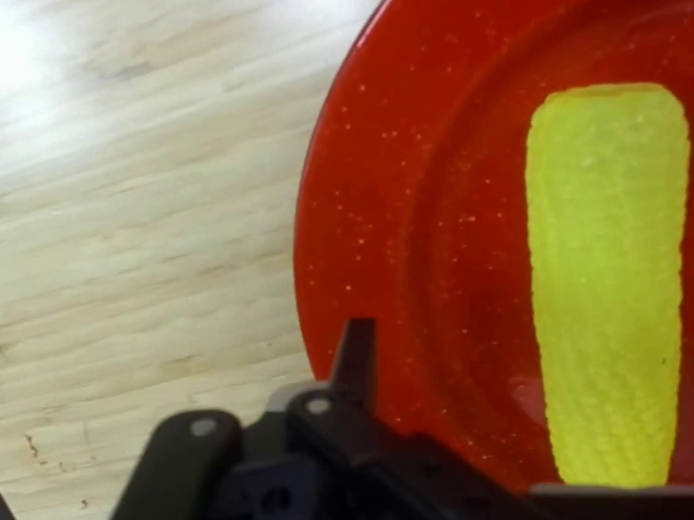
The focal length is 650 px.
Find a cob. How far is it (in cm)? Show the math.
Position in the image: (608, 280)
Edges: (531, 280), (681, 287)
Apparent size = √((681 − 531)² + (287 − 280)²) = 150 px
True size ≈ 4.0 cm
Distance = focal length × true size / apparent size = 650 × 4.0 / 150 = 17.3 cm
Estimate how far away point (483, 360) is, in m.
0.23
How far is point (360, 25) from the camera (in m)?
0.20
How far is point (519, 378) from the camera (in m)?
0.23
